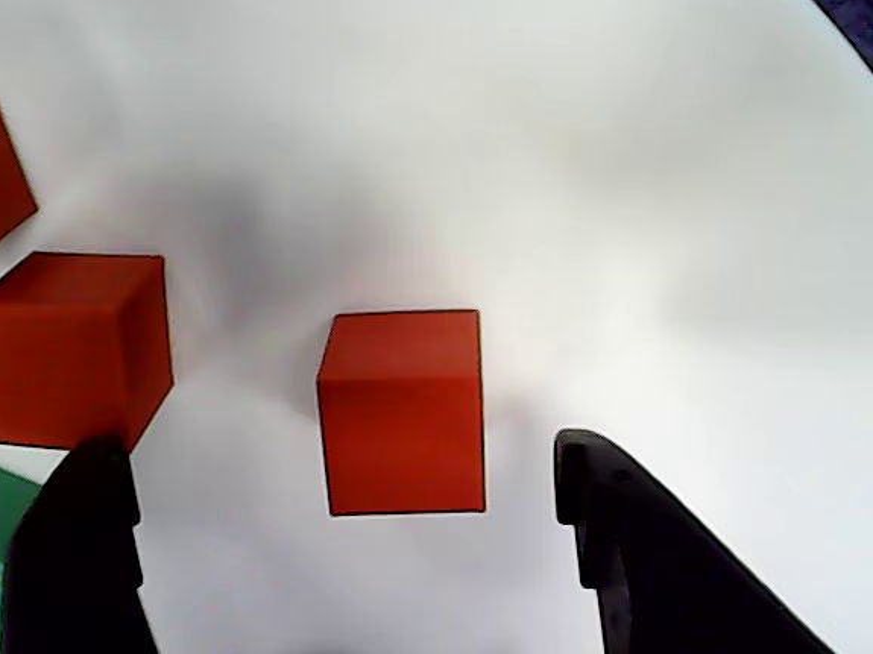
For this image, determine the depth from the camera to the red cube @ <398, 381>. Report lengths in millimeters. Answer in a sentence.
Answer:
The red cube @ <398, 381> sits 100 mm from the camera.
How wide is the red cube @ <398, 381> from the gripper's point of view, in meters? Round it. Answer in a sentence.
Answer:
For the red cube @ <398, 381>, the width is 0.02 m.
